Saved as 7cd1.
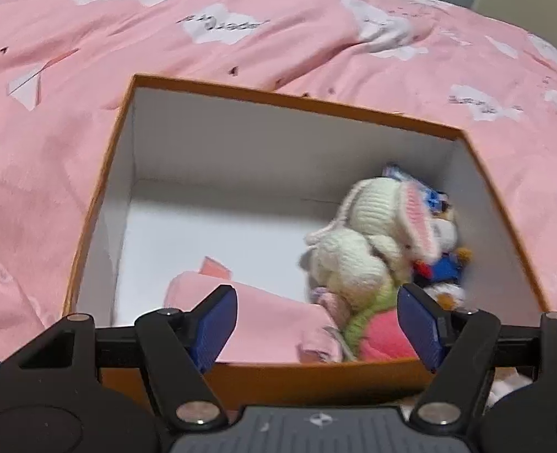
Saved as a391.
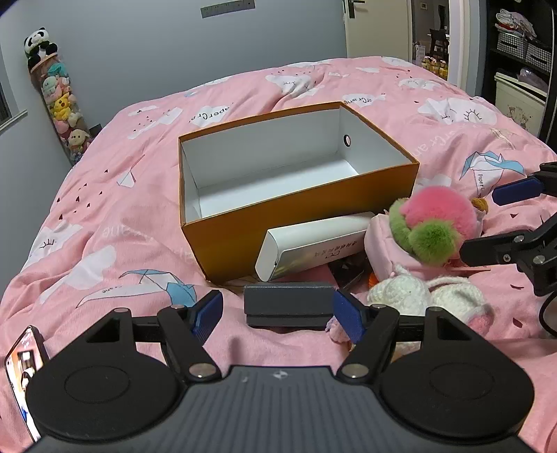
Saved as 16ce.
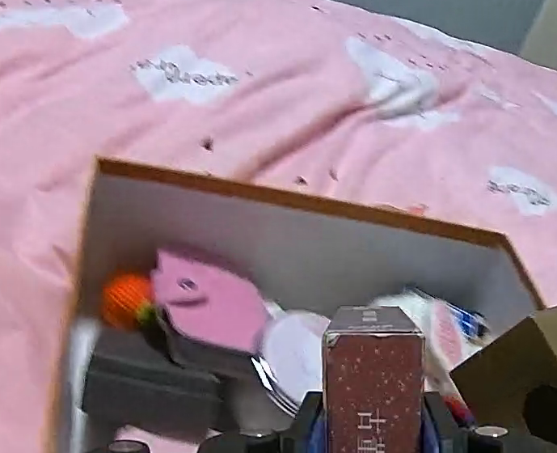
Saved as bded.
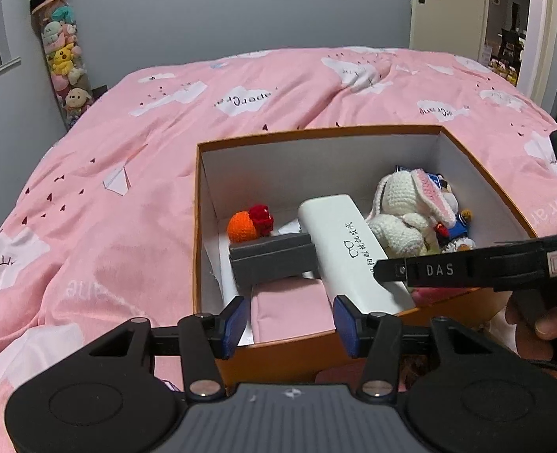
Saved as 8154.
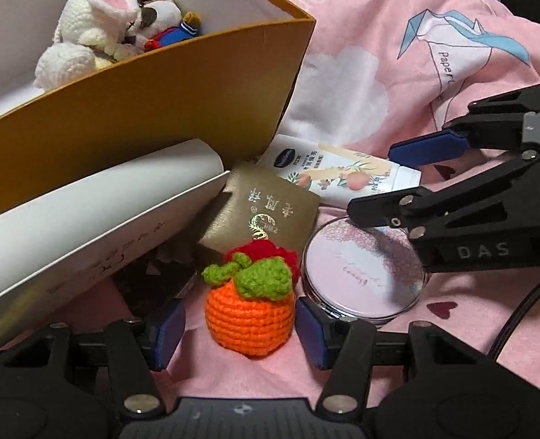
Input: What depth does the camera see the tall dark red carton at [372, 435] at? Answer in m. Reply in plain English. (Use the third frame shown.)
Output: In camera coordinates, the tall dark red carton at [372, 435] has a depth of 0.127 metres.
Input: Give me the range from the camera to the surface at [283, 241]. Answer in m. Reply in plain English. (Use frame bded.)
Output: The camera sees the surface at [283, 241] at a depth of 0.263 metres.
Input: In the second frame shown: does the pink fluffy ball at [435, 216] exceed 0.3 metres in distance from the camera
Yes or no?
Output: No
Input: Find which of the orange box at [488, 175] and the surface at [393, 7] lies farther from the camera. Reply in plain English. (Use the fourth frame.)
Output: Of the orange box at [488, 175] and the surface at [393, 7], the one sitting further away is the surface at [393, 7].
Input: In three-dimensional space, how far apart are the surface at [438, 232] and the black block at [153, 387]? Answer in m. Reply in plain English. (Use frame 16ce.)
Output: The black block at [153, 387] lies at a distance from the surface at [438, 232] of about 0.229 metres.
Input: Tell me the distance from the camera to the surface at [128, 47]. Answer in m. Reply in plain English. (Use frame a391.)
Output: The surface at [128, 47] has a depth from the camera of 1.375 metres.
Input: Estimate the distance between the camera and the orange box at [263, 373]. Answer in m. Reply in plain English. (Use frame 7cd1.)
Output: From the lens, the orange box at [263, 373] is about 0.185 metres away.
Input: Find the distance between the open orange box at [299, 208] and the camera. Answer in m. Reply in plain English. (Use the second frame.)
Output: The camera sees the open orange box at [299, 208] at a depth of 0.285 metres.
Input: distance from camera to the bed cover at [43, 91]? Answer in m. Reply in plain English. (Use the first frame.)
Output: In camera coordinates, the bed cover at [43, 91] has a depth of 0.408 metres.
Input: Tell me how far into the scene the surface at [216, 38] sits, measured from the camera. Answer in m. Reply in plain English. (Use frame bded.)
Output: Looking through the camera, the surface at [216, 38] is about 1.636 metres away.
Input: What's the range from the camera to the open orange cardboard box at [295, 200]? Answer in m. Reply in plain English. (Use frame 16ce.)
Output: The distance from the camera to the open orange cardboard box at [295, 200] is 0.389 metres.
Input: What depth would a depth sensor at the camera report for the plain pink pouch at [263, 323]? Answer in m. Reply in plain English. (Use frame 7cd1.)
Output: In camera coordinates, the plain pink pouch at [263, 323] has a depth of 0.275 metres.
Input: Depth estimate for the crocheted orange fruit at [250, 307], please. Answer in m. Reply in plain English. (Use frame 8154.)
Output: The depth at the crocheted orange fruit at [250, 307] is 0.138 metres.
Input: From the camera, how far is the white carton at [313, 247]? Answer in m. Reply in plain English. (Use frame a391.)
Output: In camera coordinates, the white carton at [313, 247] has a depth of 0.259 metres.
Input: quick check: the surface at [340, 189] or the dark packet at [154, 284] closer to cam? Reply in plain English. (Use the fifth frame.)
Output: Weighing the surface at [340, 189] against the dark packet at [154, 284] for camera distance, the nearer is the dark packet at [154, 284].
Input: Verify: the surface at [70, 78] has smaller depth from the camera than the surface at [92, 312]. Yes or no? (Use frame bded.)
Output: No
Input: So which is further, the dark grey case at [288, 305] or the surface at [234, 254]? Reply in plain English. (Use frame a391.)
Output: Of the dark grey case at [288, 305] and the surface at [234, 254], the one sitting further away is the surface at [234, 254].
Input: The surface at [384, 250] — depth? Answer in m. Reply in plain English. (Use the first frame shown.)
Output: The surface at [384, 250] is at a depth of 0.302 metres.
